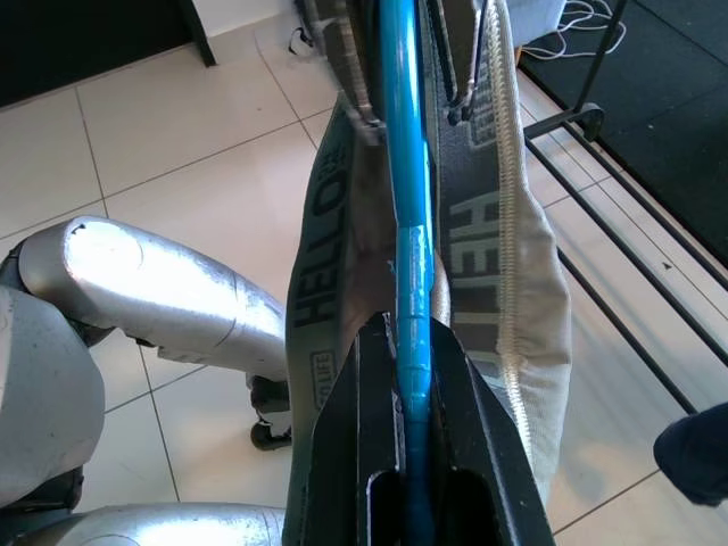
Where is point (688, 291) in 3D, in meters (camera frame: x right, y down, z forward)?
(0.658, 0.056, 0.917)

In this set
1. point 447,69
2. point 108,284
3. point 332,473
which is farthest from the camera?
point 108,284

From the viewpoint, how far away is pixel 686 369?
0.857m

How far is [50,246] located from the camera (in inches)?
12.55

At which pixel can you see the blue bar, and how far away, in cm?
[405,229], 8.6 cm

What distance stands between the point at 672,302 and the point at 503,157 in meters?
0.979

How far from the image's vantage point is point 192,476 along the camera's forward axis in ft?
2.733

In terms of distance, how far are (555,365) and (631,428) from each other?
867 mm

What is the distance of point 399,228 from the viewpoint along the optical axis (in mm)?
87

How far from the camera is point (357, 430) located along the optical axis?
6.8 cm

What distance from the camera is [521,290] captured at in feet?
0.437

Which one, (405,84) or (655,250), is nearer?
(405,84)

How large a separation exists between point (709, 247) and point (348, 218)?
1.092 metres

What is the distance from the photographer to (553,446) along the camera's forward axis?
0.469 feet

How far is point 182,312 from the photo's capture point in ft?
1.248

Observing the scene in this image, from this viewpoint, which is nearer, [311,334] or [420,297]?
[420,297]

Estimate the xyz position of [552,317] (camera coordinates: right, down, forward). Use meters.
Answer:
(0.053, 0.015, 0.129)

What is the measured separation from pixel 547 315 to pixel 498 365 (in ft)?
0.065
